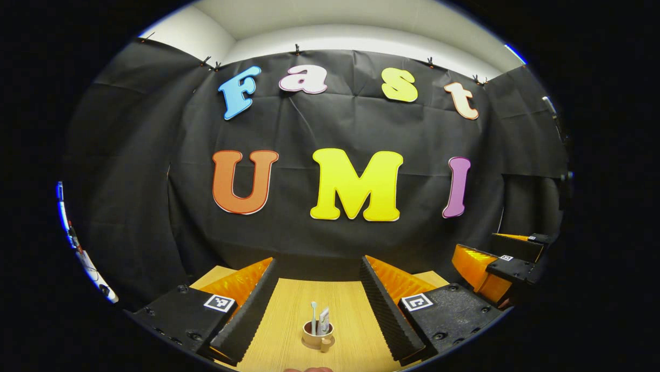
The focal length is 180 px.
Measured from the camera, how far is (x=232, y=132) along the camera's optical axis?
2.115ft

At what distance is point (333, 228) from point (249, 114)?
671mm

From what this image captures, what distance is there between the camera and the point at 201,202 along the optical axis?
0.58 metres

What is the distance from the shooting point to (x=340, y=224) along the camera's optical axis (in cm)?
63.3

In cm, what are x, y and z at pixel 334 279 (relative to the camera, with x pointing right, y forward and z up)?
(2.4, 61.8, -44.4)

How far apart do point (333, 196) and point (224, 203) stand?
452 mm

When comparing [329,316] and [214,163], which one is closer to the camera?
[329,316]

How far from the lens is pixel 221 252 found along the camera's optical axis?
57.8cm

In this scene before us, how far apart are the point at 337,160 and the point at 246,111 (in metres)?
0.49

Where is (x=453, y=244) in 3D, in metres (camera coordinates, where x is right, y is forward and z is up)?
(0.631, 0.652, -0.332)

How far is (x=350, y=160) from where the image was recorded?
64.8 centimetres

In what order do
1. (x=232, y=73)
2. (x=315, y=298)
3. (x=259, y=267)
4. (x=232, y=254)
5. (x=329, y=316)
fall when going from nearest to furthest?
(x=259, y=267) → (x=329, y=316) → (x=315, y=298) → (x=232, y=254) → (x=232, y=73)

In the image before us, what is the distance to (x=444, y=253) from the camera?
25.70 inches

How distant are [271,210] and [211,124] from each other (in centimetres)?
56.3

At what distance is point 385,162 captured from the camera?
2.117 feet

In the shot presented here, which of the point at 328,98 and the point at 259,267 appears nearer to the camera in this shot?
the point at 259,267

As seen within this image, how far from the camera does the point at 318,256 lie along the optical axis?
0.61m

